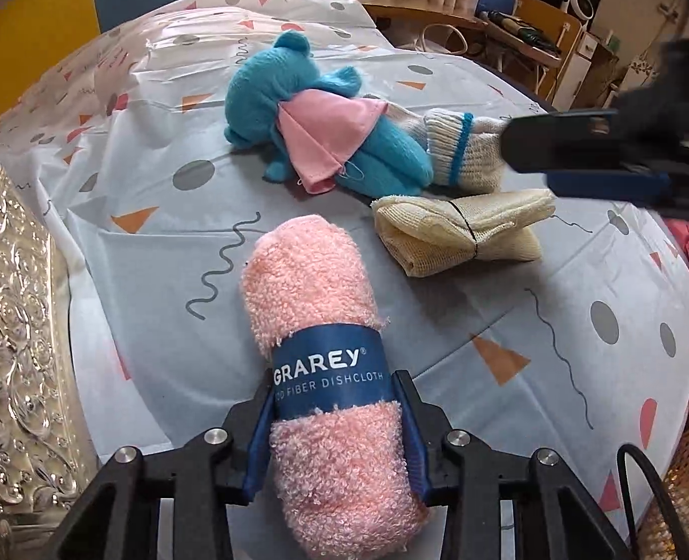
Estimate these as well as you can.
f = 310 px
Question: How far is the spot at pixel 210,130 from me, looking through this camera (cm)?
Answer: I'd estimate 21.1 cm.

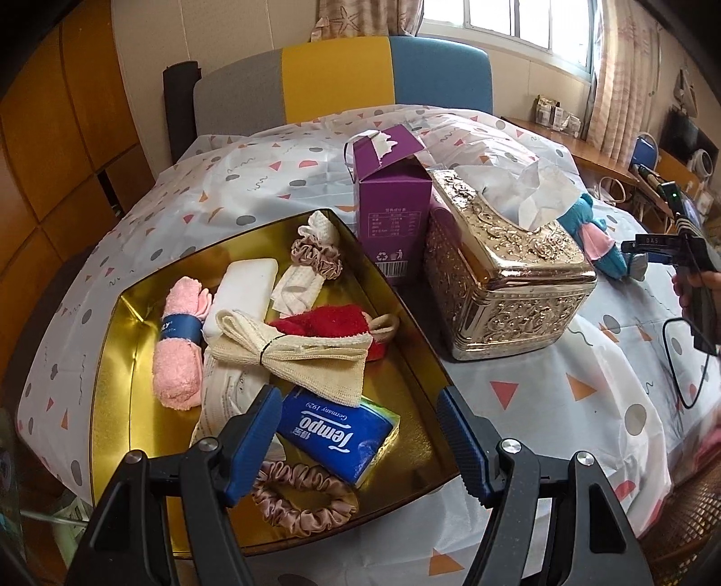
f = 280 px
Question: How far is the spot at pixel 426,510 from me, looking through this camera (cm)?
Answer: I'd estimate 14.7 cm.

